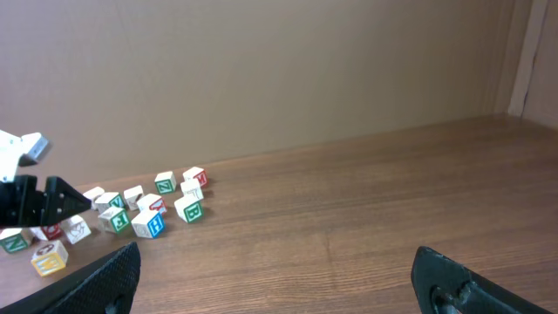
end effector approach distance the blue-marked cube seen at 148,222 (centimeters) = 26.3
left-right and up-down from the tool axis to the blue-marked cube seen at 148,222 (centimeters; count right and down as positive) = (-18.9, 19.0)
